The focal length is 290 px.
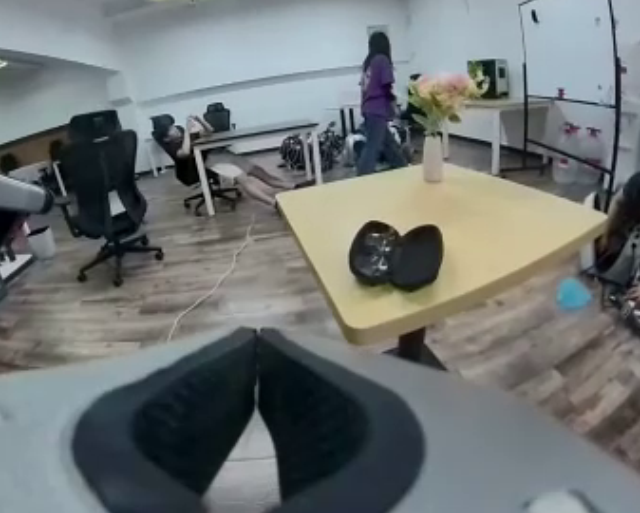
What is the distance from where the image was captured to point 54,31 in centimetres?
190.0

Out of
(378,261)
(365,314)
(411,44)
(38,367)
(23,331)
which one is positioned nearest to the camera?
(365,314)

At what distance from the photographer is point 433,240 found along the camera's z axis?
47.9cm

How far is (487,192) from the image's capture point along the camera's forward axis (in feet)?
2.333

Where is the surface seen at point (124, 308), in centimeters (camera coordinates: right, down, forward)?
(-116.7, 37.4, 153.0)

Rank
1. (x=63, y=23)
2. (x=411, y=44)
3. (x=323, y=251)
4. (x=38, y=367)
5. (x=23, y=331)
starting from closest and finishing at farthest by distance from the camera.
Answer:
(x=323, y=251) < (x=38, y=367) < (x=23, y=331) < (x=63, y=23) < (x=411, y=44)

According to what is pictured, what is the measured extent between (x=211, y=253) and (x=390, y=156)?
2422 mm

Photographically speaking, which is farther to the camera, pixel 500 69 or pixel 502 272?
pixel 500 69

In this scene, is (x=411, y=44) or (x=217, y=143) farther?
(x=411, y=44)

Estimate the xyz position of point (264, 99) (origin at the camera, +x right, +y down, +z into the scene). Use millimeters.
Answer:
(-976, -2962, 4836)

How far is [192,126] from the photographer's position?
8.701 ft

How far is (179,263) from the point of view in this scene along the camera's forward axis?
1.999 metres

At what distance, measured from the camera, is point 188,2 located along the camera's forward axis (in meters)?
3.530

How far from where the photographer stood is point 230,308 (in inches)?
61.44

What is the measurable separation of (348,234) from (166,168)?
18.234 ft

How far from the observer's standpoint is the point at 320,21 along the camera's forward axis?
434.1 centimetres

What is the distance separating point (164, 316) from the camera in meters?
1.494

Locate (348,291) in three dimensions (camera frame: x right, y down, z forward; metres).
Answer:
(0.043, 0.053, 0.445)

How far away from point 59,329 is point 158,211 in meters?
1.980

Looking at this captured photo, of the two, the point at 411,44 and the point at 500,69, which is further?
the point at 411,44

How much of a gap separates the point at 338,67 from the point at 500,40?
2.947 metres

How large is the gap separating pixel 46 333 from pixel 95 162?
1.119 m

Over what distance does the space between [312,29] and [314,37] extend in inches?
6.10
